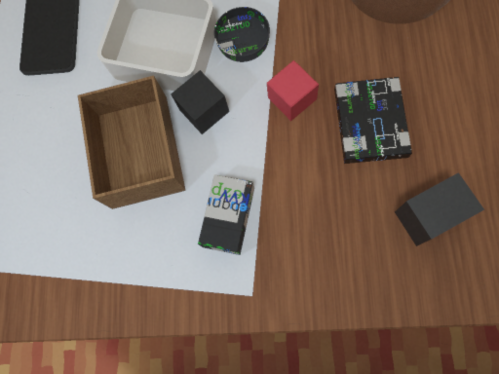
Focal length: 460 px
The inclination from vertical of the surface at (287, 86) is 90 deg.
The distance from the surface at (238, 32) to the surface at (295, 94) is 5 inches.
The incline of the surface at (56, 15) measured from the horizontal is 0 deg.
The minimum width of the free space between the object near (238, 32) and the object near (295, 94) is 2 inches.
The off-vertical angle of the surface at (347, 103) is 90 deg.
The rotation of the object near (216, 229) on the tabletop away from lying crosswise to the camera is 78 deg.
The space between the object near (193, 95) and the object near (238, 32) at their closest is 2 inches.
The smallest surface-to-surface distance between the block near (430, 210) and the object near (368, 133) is 2 inches.
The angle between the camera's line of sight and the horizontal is 75 deg.
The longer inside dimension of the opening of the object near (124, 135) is 5 inches.
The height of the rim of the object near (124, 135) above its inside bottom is 2 inches.
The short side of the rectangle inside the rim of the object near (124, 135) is 3 inches.
